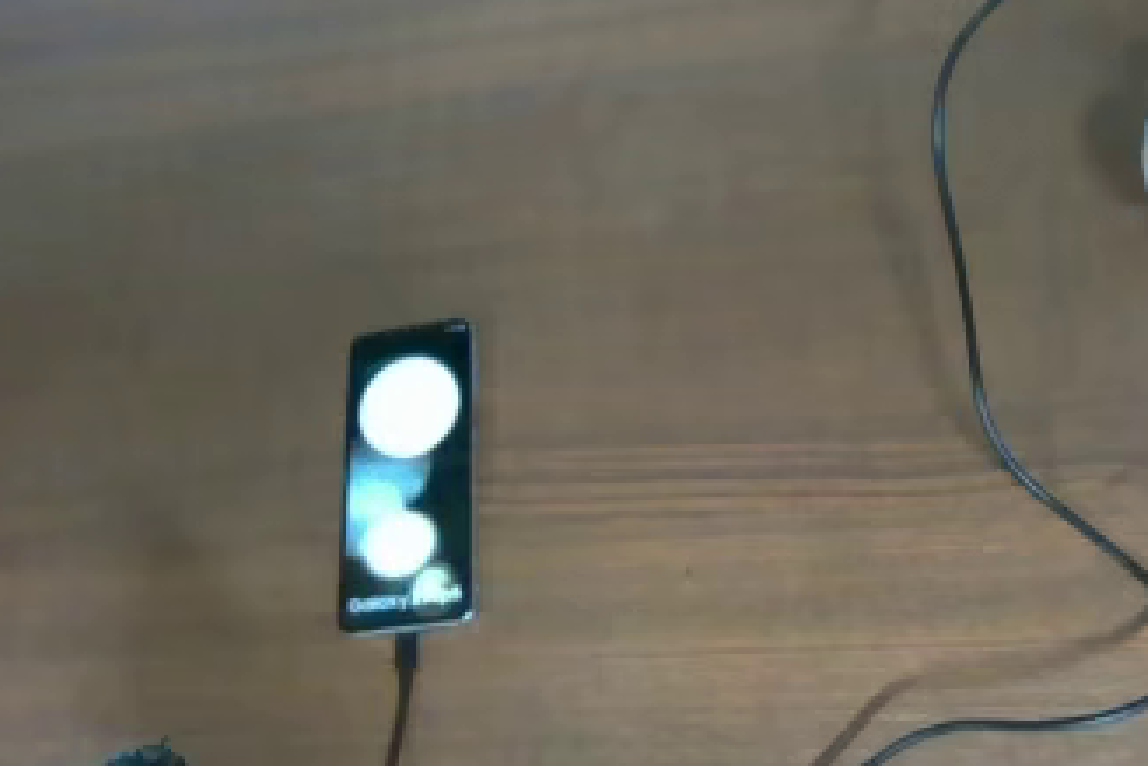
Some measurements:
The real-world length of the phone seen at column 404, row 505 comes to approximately 6.4 inches.
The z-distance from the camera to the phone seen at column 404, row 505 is 22.9 inches.
